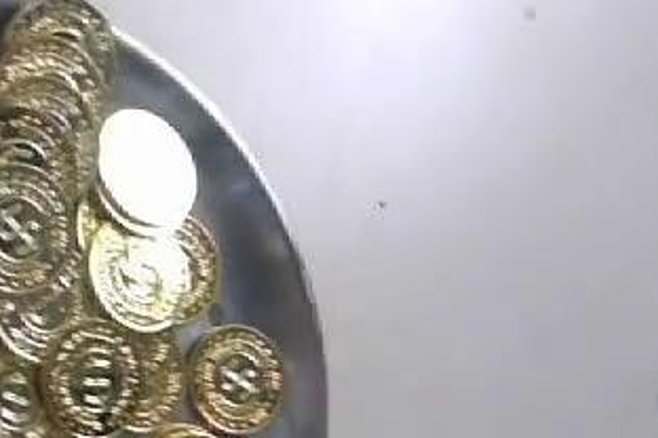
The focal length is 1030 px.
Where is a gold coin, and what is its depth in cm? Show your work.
Location: (237, 361)
Endpoints: (238, 325), (238, 434)
Apparent size = 434 - 325 = 109 px
Physical size ≈ 3.4 cm
Depth = focal length × physical size / apparent size = 1030 × 3.4 / 109 = 32.1 cm
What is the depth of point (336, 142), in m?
0.368
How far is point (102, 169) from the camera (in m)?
0.293
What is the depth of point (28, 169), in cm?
27.5
